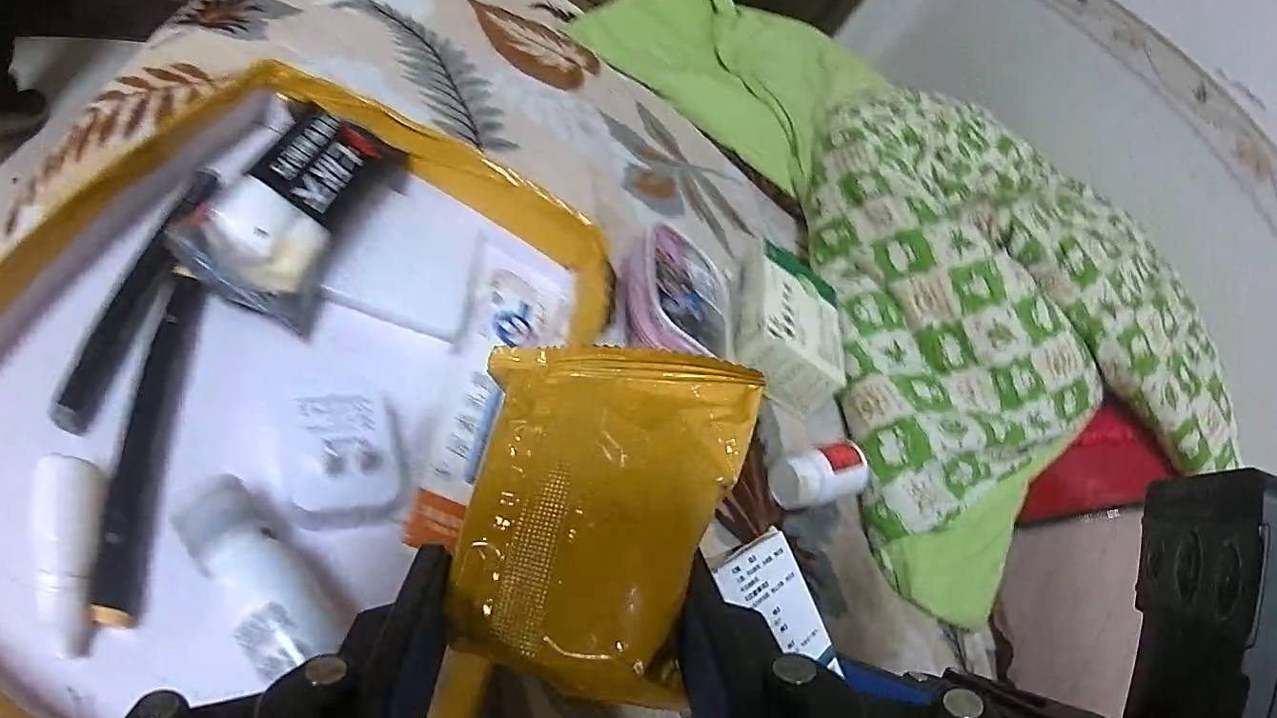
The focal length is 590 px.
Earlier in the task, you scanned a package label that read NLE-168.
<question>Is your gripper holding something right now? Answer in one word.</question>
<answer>Yes</answer>
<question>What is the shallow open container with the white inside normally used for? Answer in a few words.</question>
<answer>Holding small items together</answer>
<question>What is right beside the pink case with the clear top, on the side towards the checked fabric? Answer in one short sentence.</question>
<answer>A pale box with a green end is beside the pink case.</answer>
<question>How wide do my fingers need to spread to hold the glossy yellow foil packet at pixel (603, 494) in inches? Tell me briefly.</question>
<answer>1.9 inches</answer>
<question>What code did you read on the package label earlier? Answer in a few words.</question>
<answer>NLE-168</answer>
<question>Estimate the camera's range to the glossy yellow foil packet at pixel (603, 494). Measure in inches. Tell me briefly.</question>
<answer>It's about 4.4 inches away.</answer>
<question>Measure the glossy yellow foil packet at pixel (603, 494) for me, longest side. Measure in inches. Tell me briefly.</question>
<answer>2.8 inches or so.</answer>
